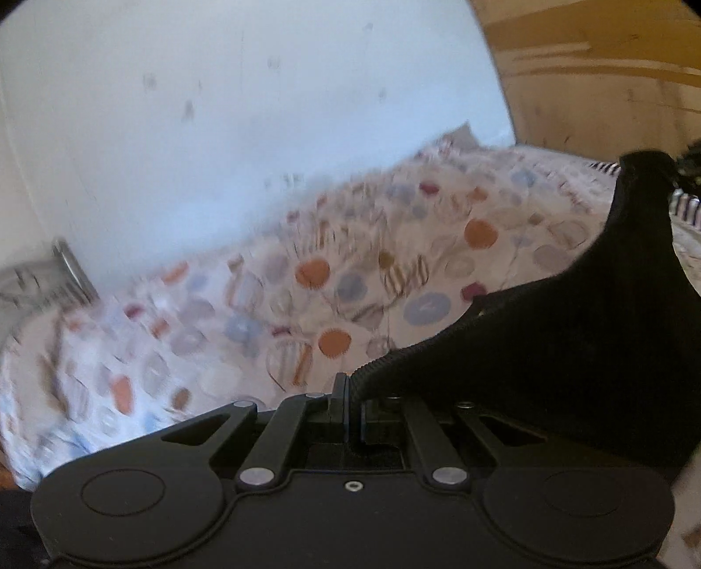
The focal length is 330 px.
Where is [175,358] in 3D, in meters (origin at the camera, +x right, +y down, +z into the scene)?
(-0.262, 0.108, 0.435)

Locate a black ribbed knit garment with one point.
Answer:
(570, 342)

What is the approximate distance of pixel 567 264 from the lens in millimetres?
422

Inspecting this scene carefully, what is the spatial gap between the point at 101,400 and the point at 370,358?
0.466 metres

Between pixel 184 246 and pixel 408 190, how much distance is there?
114.8 centimetres

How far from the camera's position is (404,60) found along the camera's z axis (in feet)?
3.874

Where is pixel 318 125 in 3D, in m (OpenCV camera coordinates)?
(-0.135, -0.667, 1.265)

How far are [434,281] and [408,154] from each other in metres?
1.055

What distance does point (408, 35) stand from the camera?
44.29 inches

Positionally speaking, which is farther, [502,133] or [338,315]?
[502,133]

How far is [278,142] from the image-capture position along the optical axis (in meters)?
1.265

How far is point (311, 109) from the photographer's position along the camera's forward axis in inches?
48.39

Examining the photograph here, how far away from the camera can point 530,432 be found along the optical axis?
0.075m

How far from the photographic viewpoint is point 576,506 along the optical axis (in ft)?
0.129

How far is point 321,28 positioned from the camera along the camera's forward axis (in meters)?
1.065

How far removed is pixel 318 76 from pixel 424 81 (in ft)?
1.529

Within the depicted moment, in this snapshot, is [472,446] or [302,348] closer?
[472,446]

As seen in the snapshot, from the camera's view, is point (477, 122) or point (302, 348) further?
point (477, 122)
